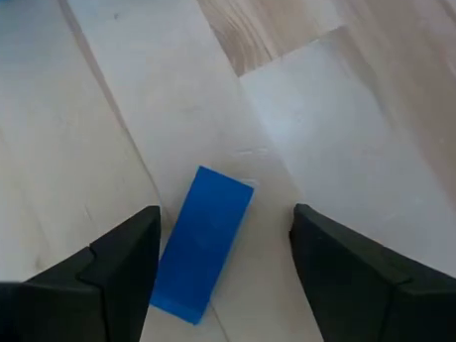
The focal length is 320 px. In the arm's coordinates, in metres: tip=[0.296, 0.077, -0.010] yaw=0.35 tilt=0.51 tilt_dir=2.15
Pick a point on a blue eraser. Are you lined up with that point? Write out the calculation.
Blue eraser: pixel (218, 196)
Where the gripper would land: (228, 220)
Gap right in the image: about -0.003 m
Gap up in the image: about 0.007 m
Image right, in the arm's axes = (cos(yaw), sin(yaw)) = (cos(0.35), sin(0.35)) = (0.939, 0.343)
Image up, in the arm's axes = (-sin(yaw), cos(yaw)) = (-0.343, 0.939)
Move = gap right * image right + gap up * image up = -0.003 * (0.939, 0.343) + 0.007 * (-0.343, 0.939) = (-0.005, 0.006) m
Target = tip + move = (0.296, 0.077) + (-0.005, 0.006) = (0.291, 0.083) m
Length of the move = sqrt((-0.005)^2 + 0.006^2) = 0.008 m
Lined up (within 0.02 m)? 0.008 < 0.02, so yes
